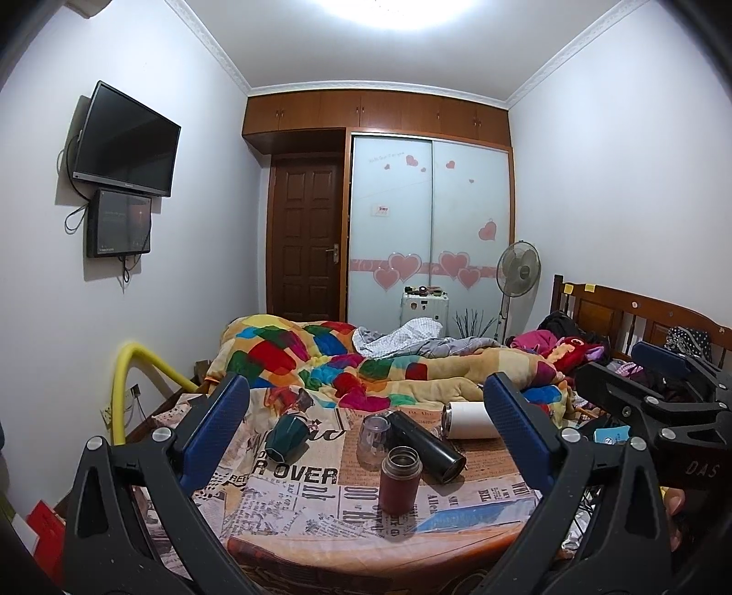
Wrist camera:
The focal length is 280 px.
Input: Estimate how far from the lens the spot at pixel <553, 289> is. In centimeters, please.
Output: 162 centimeters.
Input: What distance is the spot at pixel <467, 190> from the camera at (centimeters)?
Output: 228 centimeters.
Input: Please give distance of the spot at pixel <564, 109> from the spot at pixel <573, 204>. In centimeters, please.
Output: 72 centimeters.
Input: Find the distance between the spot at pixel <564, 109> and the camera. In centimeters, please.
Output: 128 centimeters.
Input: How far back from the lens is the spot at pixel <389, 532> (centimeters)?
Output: 31 centimeters.
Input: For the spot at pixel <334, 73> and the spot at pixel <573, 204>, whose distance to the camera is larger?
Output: The spot at pixel <334, 73>.
